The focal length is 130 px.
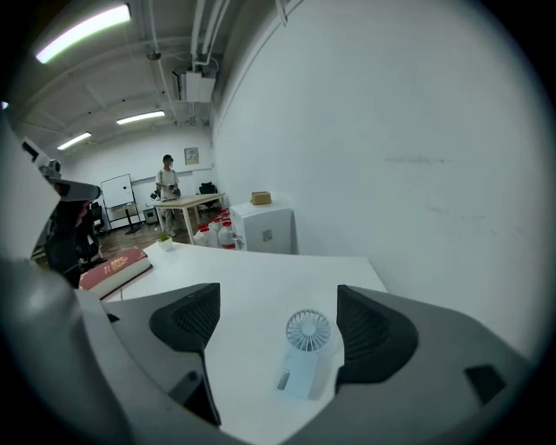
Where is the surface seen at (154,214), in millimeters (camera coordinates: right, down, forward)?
(-3944, -215, 3374)

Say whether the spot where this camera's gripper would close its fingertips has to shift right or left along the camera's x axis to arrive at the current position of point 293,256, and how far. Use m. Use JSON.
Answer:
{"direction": "right", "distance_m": 0.064}

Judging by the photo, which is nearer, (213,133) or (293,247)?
(293,247)

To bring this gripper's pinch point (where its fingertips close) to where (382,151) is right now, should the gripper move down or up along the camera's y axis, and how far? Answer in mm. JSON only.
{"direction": "up", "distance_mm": 254}

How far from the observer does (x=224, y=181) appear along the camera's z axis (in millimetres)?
2629

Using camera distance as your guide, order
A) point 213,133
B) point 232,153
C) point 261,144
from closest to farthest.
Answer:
point 261,144
point 232,153
point 213,133

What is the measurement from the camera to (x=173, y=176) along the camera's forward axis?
2.396 metres

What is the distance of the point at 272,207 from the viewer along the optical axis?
715 millimetres

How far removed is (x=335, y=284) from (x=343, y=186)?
33.5 centimetres

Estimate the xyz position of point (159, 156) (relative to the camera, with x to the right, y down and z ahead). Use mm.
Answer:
(-3936, -2195, 3317)

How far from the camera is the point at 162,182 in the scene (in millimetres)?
2211

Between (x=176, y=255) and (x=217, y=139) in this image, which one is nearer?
(x=176, y=255)

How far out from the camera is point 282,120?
2.104 ft

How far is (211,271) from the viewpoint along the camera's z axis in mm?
365

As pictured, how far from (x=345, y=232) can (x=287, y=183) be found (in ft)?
1.399

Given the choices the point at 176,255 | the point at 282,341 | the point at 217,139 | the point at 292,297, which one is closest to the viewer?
the point at 282,341

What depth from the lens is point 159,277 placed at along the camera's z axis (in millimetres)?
314

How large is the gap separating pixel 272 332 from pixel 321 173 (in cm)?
54.9

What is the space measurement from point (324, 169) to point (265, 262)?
422 millimetres

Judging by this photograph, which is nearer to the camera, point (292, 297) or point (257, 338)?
point (257, 338)

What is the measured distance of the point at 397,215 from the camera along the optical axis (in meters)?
0.300

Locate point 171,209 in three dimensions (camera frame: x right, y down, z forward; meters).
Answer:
(-2.353, -0.268, 2.517)

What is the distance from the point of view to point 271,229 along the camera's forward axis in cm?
71.3

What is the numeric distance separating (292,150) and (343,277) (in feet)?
2.036

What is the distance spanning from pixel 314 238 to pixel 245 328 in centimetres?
51.9

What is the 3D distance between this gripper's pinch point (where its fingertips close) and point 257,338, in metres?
0.179

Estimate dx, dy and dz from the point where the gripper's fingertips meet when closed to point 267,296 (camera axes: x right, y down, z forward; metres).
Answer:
(-0.013, 0.124, 0.176)
